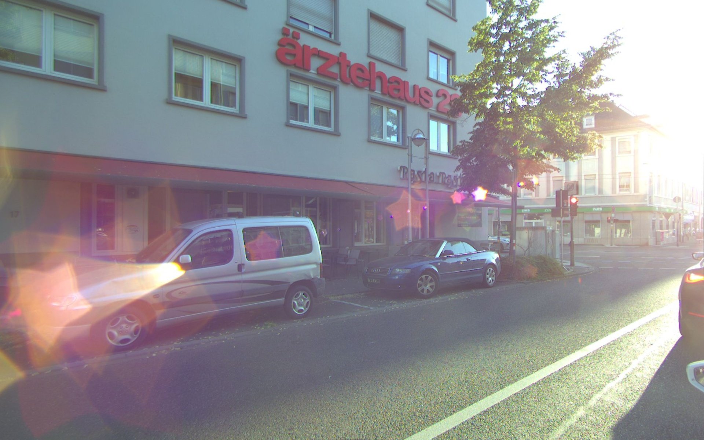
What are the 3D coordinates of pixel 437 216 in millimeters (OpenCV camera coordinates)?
(3644, -262, 15935)

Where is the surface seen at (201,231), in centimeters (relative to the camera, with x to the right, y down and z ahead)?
(-231, 13, 543)

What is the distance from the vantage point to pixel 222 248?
595 cm

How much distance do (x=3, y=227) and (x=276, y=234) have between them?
5.90m

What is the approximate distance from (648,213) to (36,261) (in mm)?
46199

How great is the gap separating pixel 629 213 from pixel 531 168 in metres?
30.3

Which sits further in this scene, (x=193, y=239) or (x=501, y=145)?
(x=501, y=145)

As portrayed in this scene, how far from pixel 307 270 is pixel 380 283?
2.25 metres

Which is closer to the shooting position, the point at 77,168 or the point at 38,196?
the point at 77,168

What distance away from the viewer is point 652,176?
37637mm

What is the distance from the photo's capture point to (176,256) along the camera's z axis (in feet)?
16.6

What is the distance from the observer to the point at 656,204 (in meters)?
36.8

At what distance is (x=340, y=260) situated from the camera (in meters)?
11.5

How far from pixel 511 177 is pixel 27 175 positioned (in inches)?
471

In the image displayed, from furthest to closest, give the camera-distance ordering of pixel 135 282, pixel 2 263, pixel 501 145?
pixel 501 145 → pixel 2 263 → pixel 135 282

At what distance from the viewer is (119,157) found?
27.6ft

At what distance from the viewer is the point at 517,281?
34.6 ft

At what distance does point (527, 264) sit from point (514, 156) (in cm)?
391

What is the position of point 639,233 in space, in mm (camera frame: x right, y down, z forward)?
(28115, 1045, 35620)

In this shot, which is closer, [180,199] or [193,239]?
[193,239]

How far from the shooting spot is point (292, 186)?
927 cm

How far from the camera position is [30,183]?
7.56m

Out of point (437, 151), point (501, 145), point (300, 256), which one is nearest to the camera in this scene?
point (300, 256)
